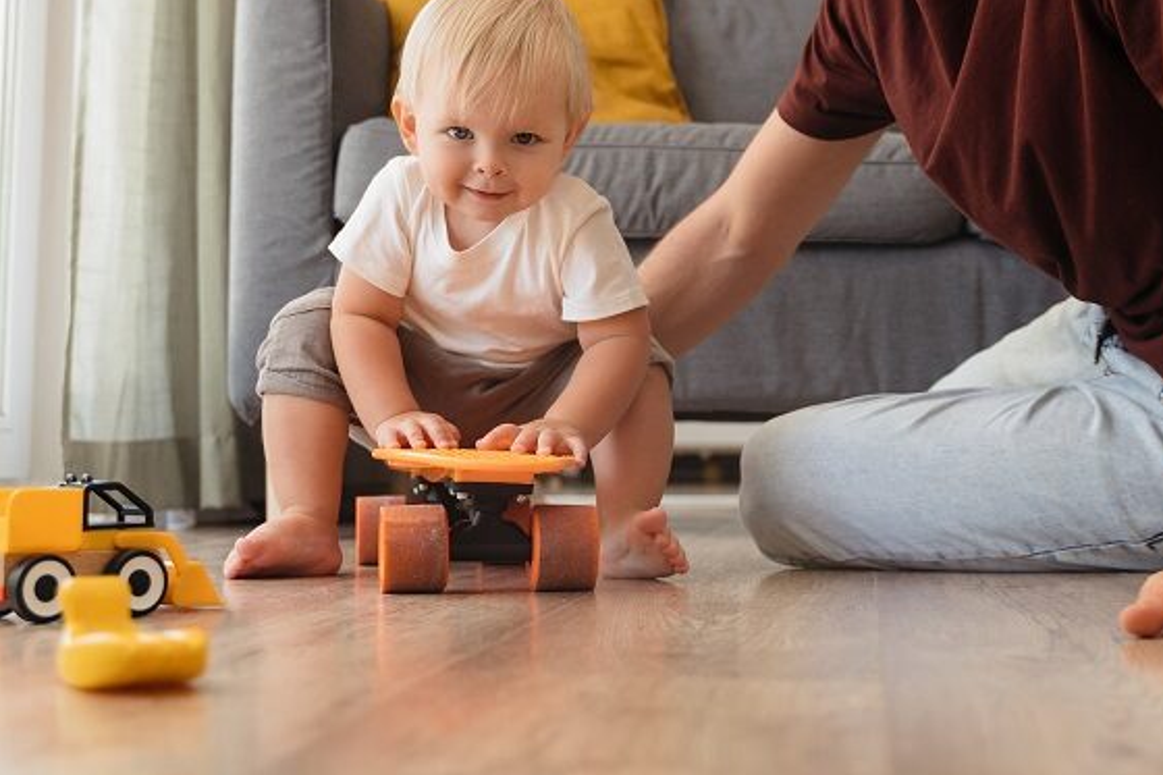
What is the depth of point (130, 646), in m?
0.866
